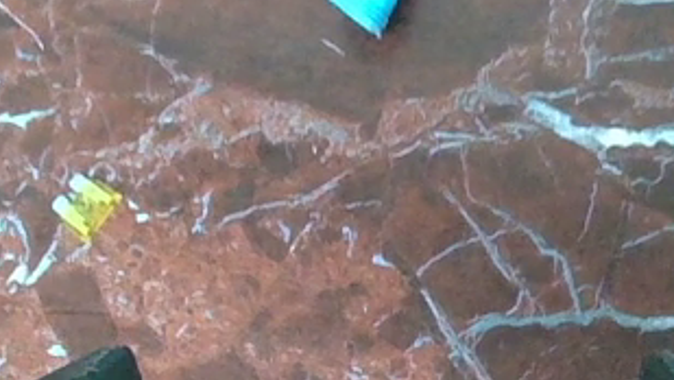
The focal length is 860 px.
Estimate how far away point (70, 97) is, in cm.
28.9
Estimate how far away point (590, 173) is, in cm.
25.2
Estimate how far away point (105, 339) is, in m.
0.265
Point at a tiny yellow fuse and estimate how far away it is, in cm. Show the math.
Position in the image: (83, 206)
Opposite edges: (68, 226), (104, 183)
Size in the image = sqrt((104 - 68)**2 + (226 - 183)**2) = 56 px
Real size ~ 1.8 cm
Depth = focal length * real size / size in the image = 860 * 1.8 / 56 = 27.6 cm
